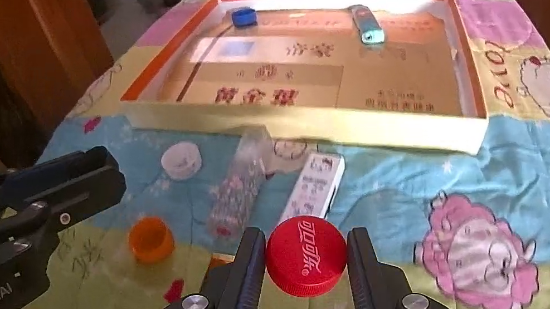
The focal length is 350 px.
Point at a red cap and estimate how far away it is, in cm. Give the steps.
Pixel: (303, 250)
Opposite edges: (305, 215), (305, 297)
Size in the image = 297 − 215 = 82 px
Actual size ≈ 3.0 cm
Distance = focal length × actual size / size in the image = 350 × 3.0 / 82 = 12.8 cm
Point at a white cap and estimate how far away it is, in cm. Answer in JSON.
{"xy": [180, 160], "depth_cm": 24.6}
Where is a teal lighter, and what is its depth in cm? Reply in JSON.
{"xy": [365, 22], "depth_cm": 34.1}
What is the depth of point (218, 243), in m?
0.208
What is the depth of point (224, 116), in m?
0.257
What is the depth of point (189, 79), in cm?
32.7
